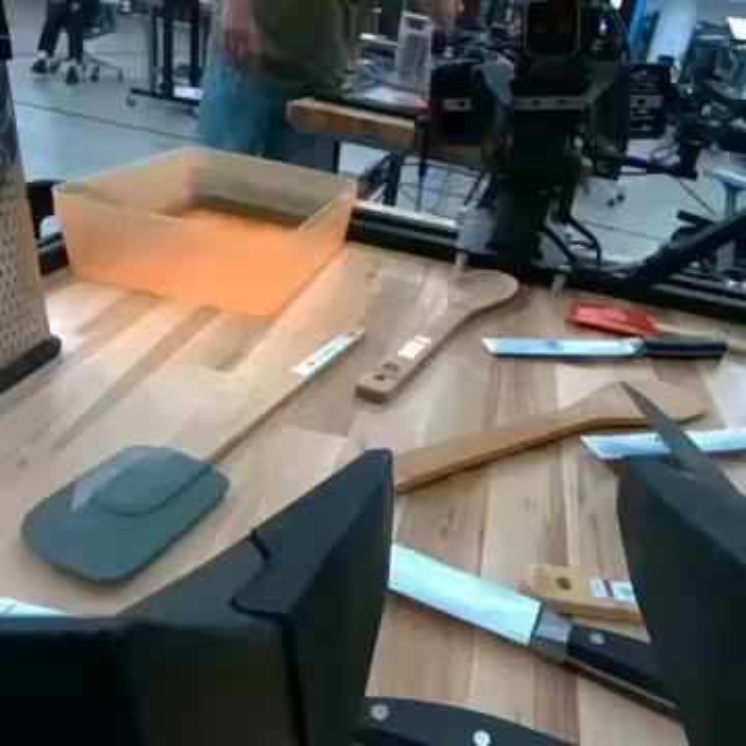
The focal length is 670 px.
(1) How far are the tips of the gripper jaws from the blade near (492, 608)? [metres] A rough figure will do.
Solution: Approximately 0.21 m
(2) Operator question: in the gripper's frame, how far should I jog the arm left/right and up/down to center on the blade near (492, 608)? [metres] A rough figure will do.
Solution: Right by 0.01 m and down by 0.14 m
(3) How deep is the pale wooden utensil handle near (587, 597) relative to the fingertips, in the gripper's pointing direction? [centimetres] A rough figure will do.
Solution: Approximately 17 cm
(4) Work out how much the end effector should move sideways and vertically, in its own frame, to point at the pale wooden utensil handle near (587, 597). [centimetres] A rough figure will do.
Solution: Right by 5 cm and down by 15 cm
